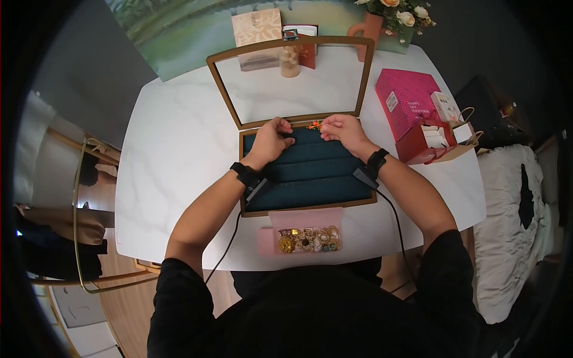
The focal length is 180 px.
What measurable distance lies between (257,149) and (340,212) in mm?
259

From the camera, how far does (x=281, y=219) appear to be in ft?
1.510

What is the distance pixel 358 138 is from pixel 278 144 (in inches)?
7.54

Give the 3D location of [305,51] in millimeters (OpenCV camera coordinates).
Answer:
(45, -451, 497)

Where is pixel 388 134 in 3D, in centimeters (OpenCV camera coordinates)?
(30.1, -15.6, 50.3)

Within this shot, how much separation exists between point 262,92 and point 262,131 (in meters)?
0.235

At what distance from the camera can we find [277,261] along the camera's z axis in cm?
44.2

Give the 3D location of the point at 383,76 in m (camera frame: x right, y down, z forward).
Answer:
(0.281, -0.336, 0.443)

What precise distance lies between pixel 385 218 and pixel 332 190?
0.587 ft

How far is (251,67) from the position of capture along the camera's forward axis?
56.6 centimetres

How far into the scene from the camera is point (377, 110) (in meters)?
0.513

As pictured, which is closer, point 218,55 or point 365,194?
point 218,55

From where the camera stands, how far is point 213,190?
349 mm

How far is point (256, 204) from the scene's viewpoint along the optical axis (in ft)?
1.506

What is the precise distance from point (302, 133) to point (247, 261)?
1.245 feet

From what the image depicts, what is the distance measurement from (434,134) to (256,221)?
54.6 centimetres

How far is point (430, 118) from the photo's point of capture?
1.252ft

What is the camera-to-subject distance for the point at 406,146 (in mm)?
429

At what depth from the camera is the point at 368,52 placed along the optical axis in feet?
0.970
